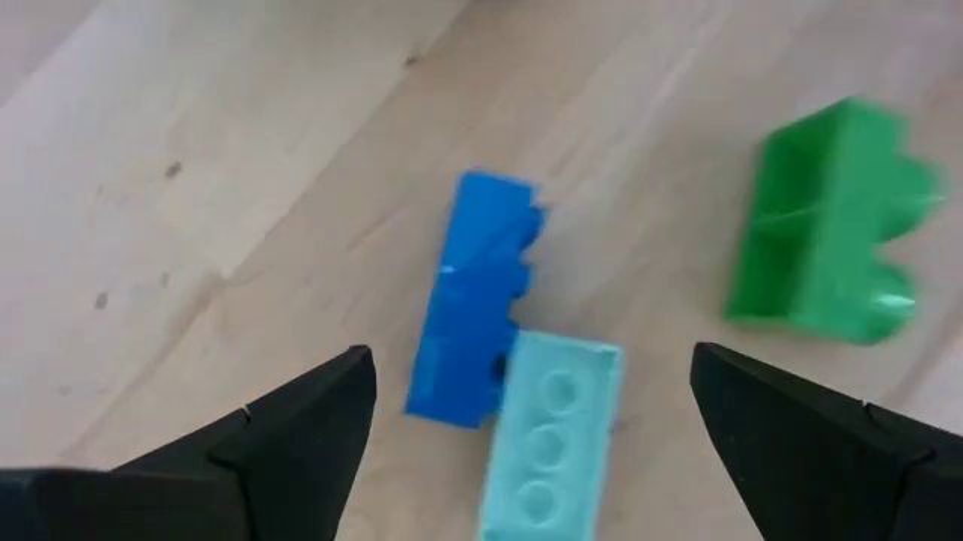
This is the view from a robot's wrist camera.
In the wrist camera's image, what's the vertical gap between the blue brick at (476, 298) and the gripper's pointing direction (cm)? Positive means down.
-0.7
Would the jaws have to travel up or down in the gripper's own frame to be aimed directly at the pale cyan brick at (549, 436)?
down
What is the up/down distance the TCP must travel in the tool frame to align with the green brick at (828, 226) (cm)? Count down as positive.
-2.4
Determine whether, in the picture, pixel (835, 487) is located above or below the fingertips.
below
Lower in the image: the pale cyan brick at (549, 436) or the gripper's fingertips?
the pale cyan brick at (549, 436)
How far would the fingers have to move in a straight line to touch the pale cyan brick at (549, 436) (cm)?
4.5
